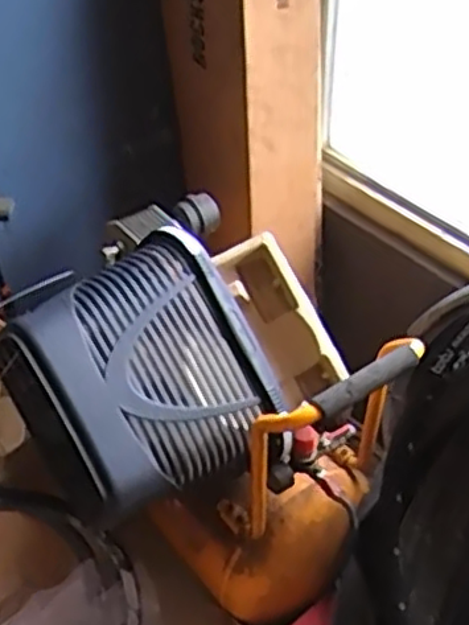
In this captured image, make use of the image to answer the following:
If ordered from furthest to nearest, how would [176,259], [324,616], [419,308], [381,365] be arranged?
[419,308]
[324,616]
[176,259]
[381,365]

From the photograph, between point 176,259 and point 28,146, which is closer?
point 176,259

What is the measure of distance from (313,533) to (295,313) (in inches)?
13.43

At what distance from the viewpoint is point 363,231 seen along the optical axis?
1289 millimetres

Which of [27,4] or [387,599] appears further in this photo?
[27,4]

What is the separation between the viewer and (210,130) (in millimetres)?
1221

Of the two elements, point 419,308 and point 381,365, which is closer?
point 381,365

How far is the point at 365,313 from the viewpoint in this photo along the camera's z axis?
1.33 meters

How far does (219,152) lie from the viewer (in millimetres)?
1211

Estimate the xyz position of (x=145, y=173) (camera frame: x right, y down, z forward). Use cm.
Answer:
(-15.3, -23.7, 143.0)

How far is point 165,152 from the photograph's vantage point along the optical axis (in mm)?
1415

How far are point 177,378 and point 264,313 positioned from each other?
0.523 ft

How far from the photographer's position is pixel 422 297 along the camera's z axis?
1.23m

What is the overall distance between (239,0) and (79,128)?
0.985 feet

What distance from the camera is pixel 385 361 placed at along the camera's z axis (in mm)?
870

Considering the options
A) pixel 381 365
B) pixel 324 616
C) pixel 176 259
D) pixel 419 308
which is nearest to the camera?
pixel 381 365

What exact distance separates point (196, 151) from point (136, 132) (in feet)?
0.47

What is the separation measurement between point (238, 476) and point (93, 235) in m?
0.41

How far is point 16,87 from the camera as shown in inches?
45.24

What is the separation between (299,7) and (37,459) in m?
0.68

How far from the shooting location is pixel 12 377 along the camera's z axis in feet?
3.15

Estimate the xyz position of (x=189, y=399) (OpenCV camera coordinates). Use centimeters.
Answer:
(-5.2, 10.2, 90.8)

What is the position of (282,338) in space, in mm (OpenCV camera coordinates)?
(61, 35, 1003)
